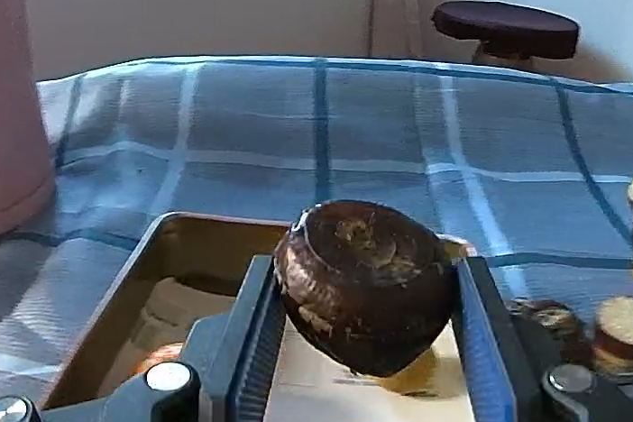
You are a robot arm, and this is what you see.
(1) What width must the gripper clear to close on the round dark brown fruit at pixel (365, 278) in centimetres?
Solution: Around 3.7cm, I'd say.
(2) Which has more distance from the camera: the round dark brown fruit at pixel (365, 278) or the blue checked cloth?
Solution: The blue checked cloth, by depth.
